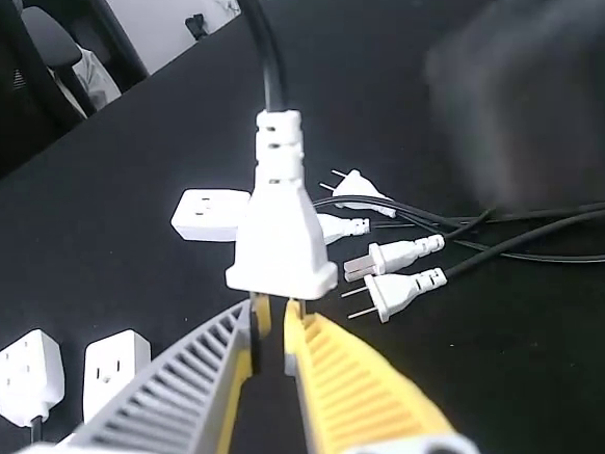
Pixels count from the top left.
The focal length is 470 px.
The point at (482, 3) — depth (millimeters)? Roughly is fine. Answer in JSON. -> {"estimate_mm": 372}
How much distance separates the camera from the white plug seen at (279, 244) (millimeters)? Roughly is fine. Answer in JSON. -> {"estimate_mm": 101}
Could you estimate how far the point at (390, 156) is from the camera (millimeters)? Roughly is fine. Answer in JSON. -> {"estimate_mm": 302}
What's nearer the camera in this picture, the point at (359, 279) or the point at (222, 338)? Answer in JSON. -> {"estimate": "point at (222, 338)"}
Tell me the distance from the viewpoint to the point at (169, 289). Measure in millimeters. Roughly is fine. Answer in JSON. -> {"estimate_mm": 285}
What distance separates the point at (133, 342) from the camera (millimeters)? Roughly is fine. Answer in JSON. -> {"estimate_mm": 247}
